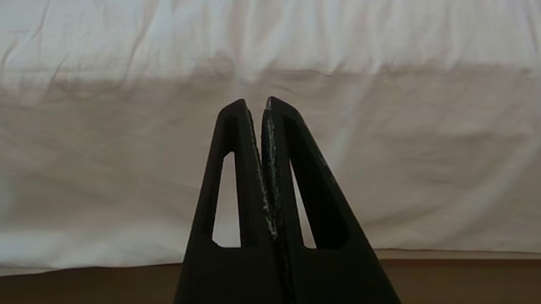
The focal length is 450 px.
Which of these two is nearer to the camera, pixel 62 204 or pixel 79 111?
pixel 79 111

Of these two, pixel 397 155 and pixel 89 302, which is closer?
pixel 397 155

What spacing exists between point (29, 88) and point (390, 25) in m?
0.290

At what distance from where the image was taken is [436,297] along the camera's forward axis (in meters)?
0.759

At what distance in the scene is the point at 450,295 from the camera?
0.765 m

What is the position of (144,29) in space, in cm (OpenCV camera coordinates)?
(-9.9, -9.6, 34.5)

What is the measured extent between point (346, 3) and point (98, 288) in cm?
62.9

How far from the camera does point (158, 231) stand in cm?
45.0

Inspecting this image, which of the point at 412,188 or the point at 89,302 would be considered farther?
the point at 89,302

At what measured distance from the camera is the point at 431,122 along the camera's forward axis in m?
0.385

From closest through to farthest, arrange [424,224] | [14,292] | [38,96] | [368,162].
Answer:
1. [38,96]
2. [368,162]
3. [424,224]
4. [14,292]

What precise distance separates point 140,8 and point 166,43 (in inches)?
1.63

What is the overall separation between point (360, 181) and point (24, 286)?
63.8 cm

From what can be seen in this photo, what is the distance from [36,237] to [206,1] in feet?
0.986

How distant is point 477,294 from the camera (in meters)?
0.761

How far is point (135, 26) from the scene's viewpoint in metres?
0.345

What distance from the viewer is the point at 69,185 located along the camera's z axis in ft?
1.348

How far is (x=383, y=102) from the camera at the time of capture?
37.0 centimetres

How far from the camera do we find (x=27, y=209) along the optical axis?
432 mm

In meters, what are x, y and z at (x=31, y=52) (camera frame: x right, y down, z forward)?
(-0.187, -0.078, 0.335)

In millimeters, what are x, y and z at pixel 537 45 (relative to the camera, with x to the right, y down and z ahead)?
(208, -84, 370)

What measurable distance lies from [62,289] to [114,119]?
53.4 cm

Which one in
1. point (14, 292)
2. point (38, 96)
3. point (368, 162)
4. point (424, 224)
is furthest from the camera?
point (14, 292)
